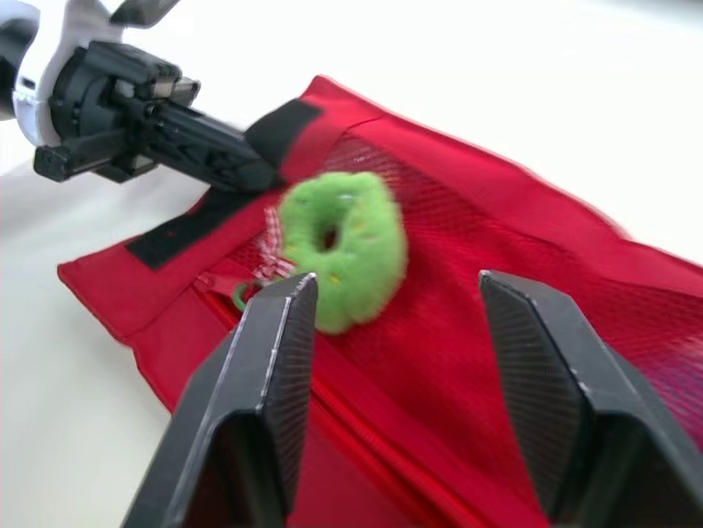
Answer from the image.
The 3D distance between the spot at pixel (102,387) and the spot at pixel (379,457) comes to 11 cm.
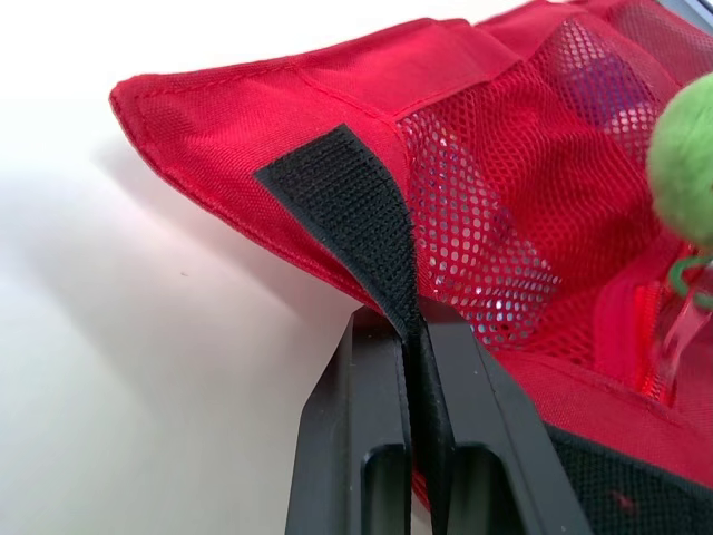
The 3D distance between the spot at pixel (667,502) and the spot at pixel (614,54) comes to 18 cm.
